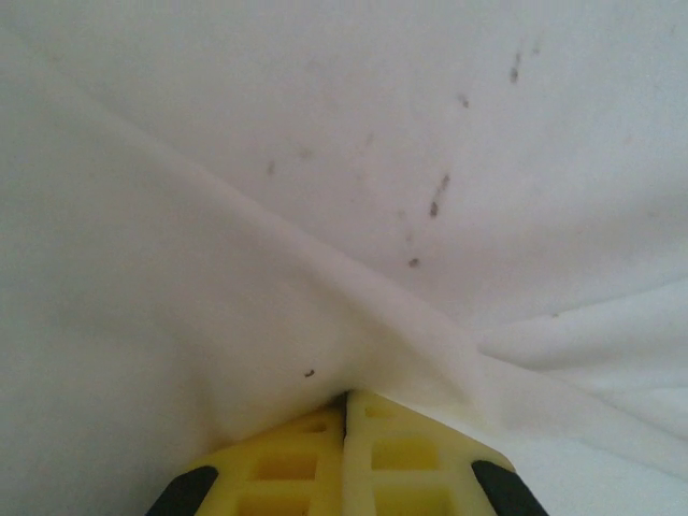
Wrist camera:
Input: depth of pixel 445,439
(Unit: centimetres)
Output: 7.3
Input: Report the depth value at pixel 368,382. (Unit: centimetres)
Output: 9.8
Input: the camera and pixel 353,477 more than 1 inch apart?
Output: yes
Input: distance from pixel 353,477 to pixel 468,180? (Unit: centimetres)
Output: 6.2
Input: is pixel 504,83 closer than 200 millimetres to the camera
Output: yes
